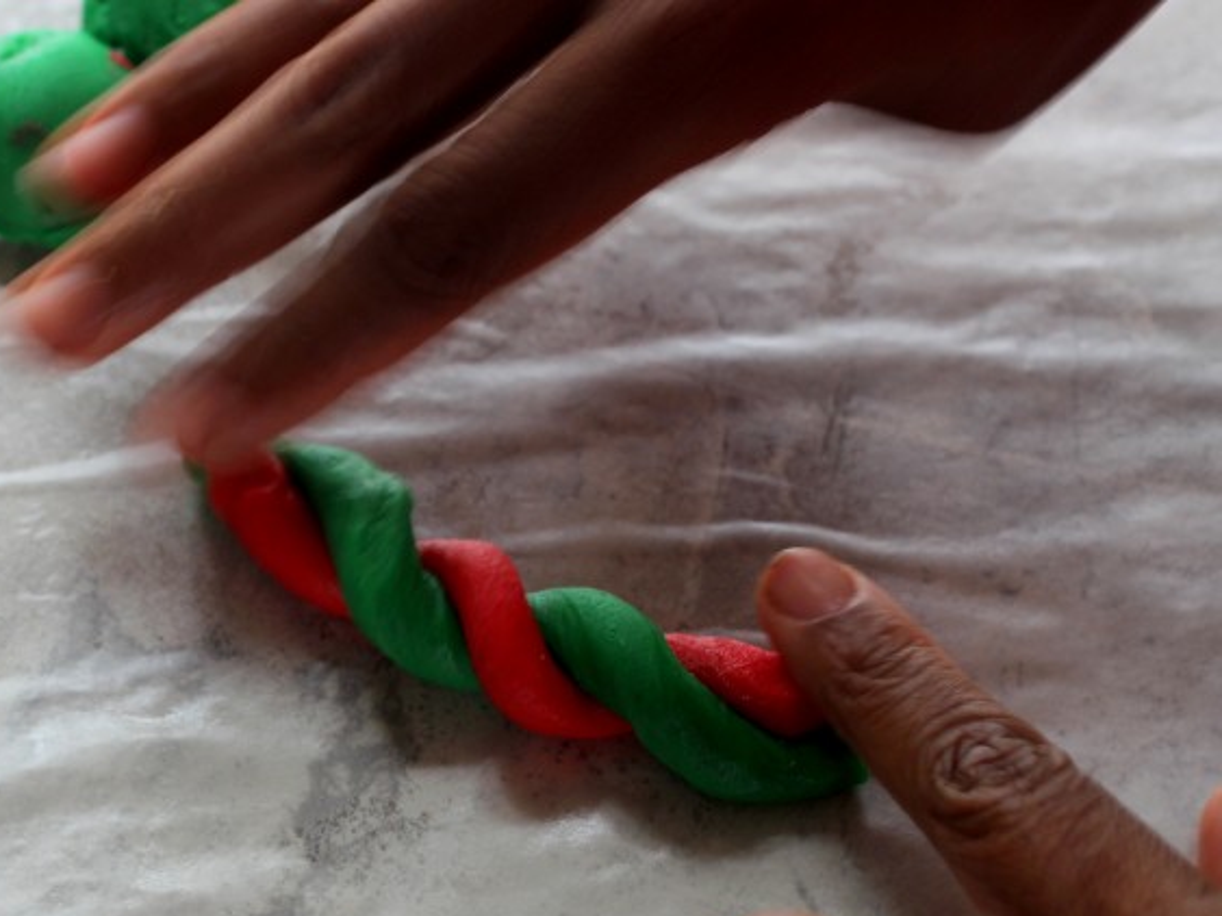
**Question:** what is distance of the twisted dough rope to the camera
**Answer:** 0.304m.

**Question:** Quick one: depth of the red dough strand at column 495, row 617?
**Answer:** 0.304m.

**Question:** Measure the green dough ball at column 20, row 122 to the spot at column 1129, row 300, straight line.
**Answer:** 0.153m.

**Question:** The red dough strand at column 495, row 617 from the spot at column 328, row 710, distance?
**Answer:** 0.025m.

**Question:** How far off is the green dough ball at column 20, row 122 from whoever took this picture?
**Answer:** 0.346m.

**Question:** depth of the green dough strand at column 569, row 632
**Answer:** 0.303m.

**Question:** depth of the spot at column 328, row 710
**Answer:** 0.315m.

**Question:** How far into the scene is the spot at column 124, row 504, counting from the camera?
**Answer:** 0.335m.

